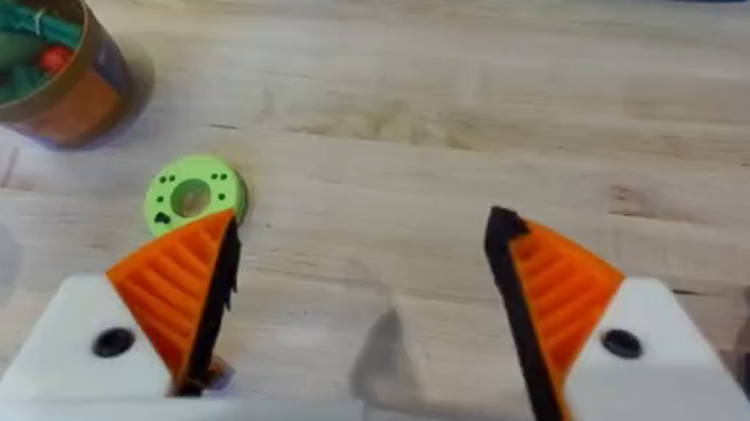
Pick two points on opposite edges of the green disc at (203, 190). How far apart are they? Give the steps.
Real size ~ 9.0 cm
Opposite edges: (145, 200), (244, 184)
Size in pixels = sqrt((244 - 145)**2 + (200 - 184)**2) = 100 px
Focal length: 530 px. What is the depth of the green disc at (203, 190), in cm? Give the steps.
Distance = focal length * real size / size in pixels = 530 * 9.0 / 100 = 47.7 cm
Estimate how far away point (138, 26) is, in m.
0.573
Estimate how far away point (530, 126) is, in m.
0.472
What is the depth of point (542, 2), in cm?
51.6
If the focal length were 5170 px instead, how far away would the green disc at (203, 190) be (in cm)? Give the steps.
Distance = focal length * real size / size in pixels = 5170 * 9.0 / 100 = 465.3 cm
